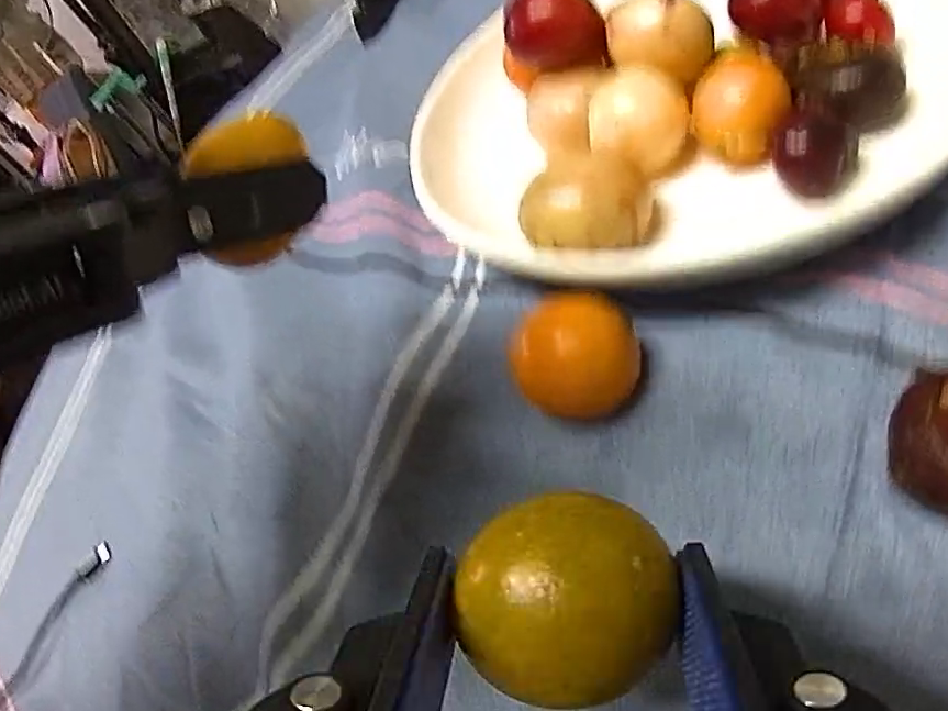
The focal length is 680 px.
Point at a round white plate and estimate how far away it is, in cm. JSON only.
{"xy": [466, 174], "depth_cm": 28.0}
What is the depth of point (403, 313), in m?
0.27
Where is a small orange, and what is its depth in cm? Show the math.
Location: (576, 347)
Endpoints: (509, 356), (640, 356)
Apparent size = 640 - 509 = 131 px
Real size: about 3.9 cm
Depth = focal length * real size / apparent size = 680 * 3.9 / 131 = 20.2 cm
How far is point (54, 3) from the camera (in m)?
1.32
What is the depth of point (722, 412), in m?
0.20
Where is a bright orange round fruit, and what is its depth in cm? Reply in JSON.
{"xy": [258, 140], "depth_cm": 14.7}
